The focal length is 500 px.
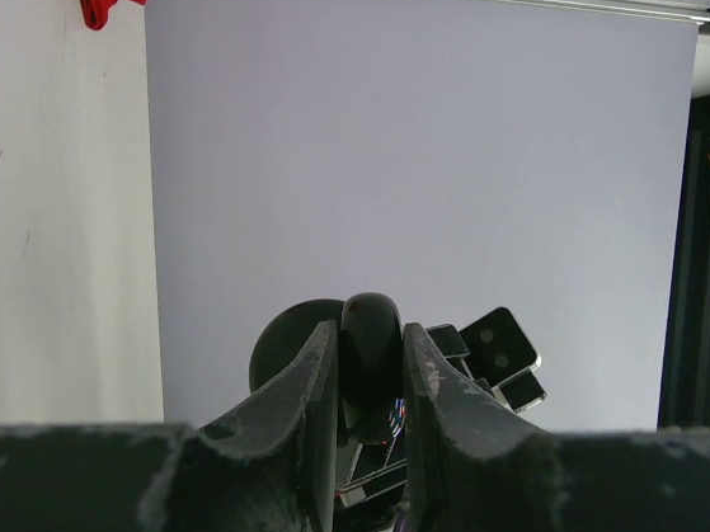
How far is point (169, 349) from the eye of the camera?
0.76 metres

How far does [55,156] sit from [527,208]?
68.7 cm

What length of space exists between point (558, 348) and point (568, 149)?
35.1 centimetres

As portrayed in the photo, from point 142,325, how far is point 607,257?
0.76m

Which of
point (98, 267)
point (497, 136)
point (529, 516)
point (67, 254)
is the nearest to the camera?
point (529, 516)

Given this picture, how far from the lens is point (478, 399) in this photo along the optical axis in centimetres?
8.7

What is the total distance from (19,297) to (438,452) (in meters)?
0.34

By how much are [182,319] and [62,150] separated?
0.42 m

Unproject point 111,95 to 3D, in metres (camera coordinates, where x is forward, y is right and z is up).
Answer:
(0.498, -0.242, 0.169)

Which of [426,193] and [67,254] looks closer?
[67,254]

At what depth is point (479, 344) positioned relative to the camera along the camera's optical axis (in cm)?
30.4

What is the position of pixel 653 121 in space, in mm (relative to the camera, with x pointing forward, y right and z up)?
(841, 526, 256)

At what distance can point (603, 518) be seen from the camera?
30 millimetres

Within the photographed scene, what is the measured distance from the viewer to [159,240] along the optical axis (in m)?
0.74

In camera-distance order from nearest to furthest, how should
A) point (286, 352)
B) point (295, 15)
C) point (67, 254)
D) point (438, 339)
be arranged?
point (286, 352)
point (438, 339)
point (67, 254)
point (295, 15)

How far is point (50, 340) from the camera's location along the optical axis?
348 mm

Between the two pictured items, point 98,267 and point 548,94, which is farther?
point 548,94

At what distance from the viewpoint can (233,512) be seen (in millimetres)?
37

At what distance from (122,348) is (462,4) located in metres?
0.68

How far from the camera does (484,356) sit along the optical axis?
30.1 cm

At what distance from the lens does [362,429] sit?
0.434ft

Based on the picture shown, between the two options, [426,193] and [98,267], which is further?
[426,193]

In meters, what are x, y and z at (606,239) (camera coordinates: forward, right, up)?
(0.859, 0.448, 0.048)
